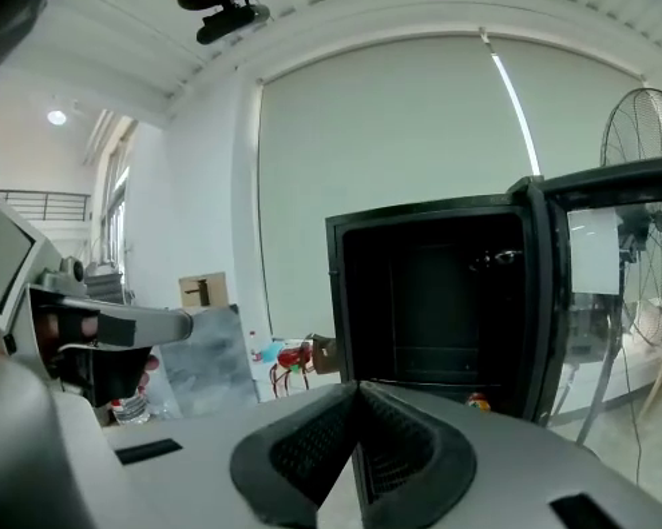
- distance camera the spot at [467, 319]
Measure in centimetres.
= 54.2
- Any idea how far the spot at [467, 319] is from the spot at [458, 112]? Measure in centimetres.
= 117.9
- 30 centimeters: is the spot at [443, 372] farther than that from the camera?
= yep
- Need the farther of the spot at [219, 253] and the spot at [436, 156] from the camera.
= spot at [219, 253]
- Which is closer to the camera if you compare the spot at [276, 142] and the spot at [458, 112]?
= spot at [458, 112]
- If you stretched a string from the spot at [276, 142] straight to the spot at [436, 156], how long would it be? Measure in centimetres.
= 111.7
